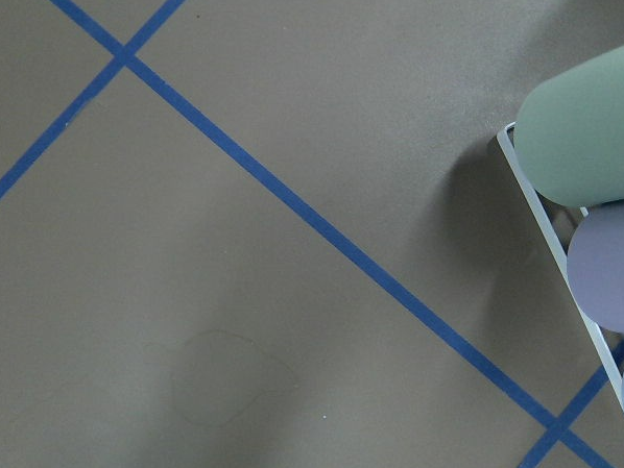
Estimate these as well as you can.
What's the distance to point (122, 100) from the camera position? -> ~34.3 centimeters
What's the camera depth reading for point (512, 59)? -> ~34.2 centimeters
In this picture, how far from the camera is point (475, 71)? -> ~34.2 centimeters
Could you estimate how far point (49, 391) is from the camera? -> ~32.9 centimeters
